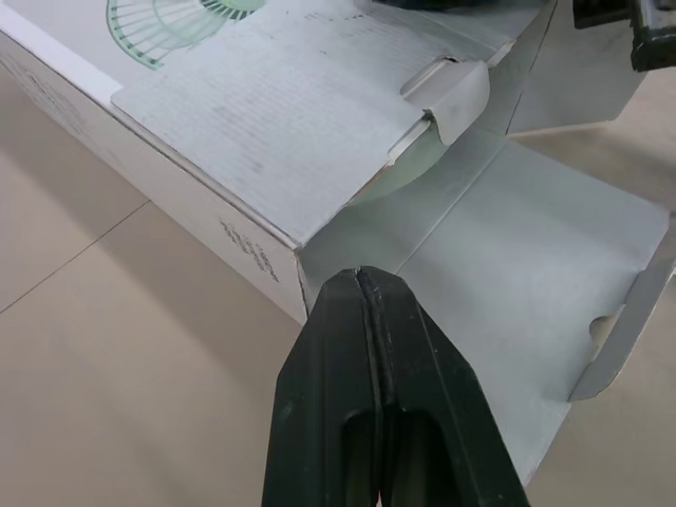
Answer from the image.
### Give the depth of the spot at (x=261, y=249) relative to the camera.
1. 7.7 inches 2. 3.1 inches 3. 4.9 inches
3

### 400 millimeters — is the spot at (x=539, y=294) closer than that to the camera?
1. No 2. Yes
2

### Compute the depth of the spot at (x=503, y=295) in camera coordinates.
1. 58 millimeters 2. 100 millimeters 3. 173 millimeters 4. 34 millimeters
3

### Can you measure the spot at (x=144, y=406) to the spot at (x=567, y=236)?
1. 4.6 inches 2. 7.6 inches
2

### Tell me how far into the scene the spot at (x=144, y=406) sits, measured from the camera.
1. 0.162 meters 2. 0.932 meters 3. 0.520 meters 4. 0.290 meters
1

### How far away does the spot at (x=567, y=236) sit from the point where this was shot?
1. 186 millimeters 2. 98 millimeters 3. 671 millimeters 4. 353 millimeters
1

